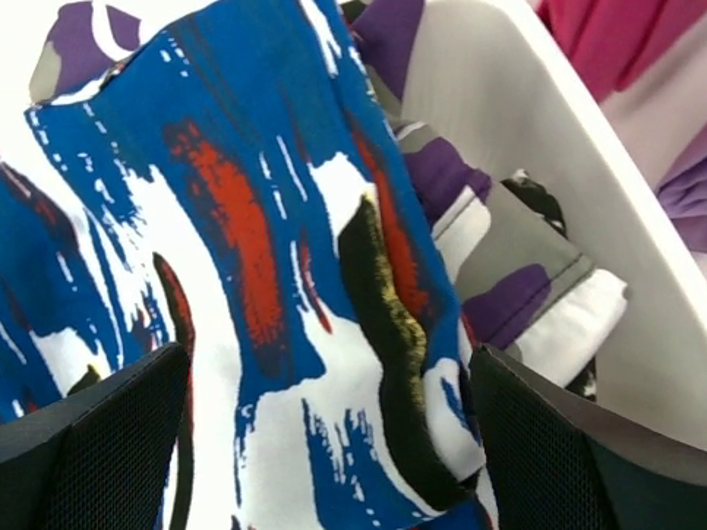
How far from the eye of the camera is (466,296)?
254 millimetres

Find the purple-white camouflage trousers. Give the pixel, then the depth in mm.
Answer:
(521,295), 250 mm

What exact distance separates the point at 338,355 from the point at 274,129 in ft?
0.339

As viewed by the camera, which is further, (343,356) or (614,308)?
(614,308)

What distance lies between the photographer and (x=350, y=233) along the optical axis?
20.9cm

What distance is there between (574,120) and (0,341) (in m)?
0.283

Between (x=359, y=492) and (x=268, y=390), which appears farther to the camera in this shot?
(x=268, y=390)

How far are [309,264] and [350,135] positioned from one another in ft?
0.168

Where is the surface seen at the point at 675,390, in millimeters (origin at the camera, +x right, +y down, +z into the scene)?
(144, 56, 257)

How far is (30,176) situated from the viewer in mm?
262

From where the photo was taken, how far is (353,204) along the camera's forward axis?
212mm

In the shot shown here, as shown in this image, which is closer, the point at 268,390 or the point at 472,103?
the point at 268,390

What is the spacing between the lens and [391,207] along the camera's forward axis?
0.663ft

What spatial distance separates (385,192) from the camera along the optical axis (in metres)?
0.205

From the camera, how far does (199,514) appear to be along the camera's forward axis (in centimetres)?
20.3

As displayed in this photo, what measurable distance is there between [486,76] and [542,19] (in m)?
0.043

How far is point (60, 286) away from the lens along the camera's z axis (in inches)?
10.43

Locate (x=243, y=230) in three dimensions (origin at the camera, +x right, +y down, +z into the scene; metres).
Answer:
(-0.048, -0.015, 0.252)
